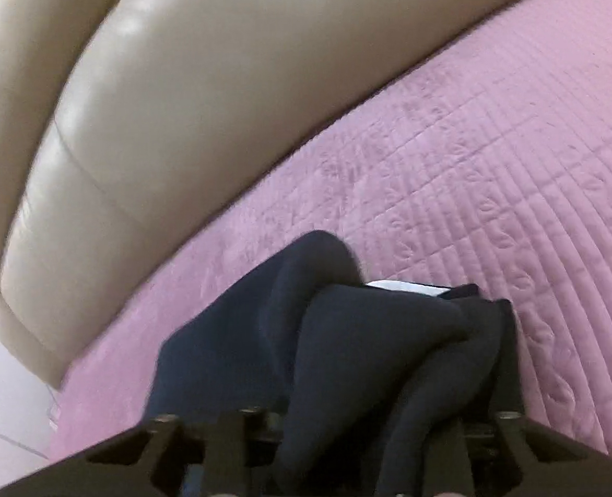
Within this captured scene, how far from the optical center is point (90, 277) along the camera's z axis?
67.6 cm

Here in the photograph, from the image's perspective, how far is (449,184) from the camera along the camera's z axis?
9.96 inches

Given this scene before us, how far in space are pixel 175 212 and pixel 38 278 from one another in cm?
43.2

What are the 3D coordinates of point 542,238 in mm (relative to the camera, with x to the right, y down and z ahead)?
(122, -8, 174)

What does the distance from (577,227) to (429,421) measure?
14.8 cm

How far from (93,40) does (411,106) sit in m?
0.448

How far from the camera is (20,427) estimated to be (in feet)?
4.033

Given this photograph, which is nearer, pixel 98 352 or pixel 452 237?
pixel 452 237

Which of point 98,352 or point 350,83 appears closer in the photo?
point 350,83

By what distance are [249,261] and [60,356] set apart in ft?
2.792

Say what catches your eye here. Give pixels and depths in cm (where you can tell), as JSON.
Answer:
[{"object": "white label", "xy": [402, 287]}, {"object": "bedspread", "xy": [569, 193], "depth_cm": 17.4}]

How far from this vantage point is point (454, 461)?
0.197ft

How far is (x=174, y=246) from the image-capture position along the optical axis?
62.4 centimetres

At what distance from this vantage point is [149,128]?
0.476 meters

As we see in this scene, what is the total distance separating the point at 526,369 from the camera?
14.4cm

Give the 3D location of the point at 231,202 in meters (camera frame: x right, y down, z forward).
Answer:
(-0.111, -0.069, 0.564)

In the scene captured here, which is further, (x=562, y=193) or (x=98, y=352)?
(x=98, y=352)

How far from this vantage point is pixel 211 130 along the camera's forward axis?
0.475 meters
